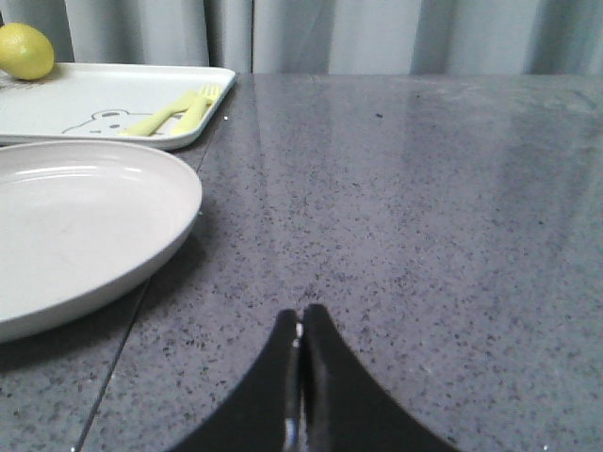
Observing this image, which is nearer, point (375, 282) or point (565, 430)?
point (565, 430)

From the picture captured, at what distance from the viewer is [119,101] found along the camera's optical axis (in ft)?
1.707

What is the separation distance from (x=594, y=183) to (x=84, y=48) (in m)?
0.640

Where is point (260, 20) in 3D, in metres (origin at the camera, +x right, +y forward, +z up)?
(-0.052, 0.635, 0.265)

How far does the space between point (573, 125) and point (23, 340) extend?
51.7cm

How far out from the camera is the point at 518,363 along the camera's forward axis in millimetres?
201

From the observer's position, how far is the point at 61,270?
250 mm

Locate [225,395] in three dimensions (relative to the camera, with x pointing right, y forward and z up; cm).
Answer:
(-2.9, 18.4, -7.1)

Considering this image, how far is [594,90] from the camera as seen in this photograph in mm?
617

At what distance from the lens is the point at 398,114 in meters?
0.513

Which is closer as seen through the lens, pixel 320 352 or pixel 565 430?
pixel 320 352

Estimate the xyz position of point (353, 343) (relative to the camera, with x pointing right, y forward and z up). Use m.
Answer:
(0.025, 0.209, -0.058)

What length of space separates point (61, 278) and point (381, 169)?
0.803 ft

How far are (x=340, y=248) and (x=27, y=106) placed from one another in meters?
0.401

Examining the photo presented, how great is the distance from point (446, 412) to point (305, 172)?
227mm

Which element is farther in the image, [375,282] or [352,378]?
[375,282]

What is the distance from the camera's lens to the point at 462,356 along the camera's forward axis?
0.669ft

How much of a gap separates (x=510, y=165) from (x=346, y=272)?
0.708ft

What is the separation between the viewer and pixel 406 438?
62mm

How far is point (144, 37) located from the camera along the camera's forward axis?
66.2 centimetres

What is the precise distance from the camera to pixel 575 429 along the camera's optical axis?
0.569 feet

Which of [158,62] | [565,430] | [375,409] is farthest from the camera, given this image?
[158,62]

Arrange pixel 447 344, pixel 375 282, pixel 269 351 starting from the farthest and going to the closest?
pixel 375 282
pixel 447 344
pixel 269 351
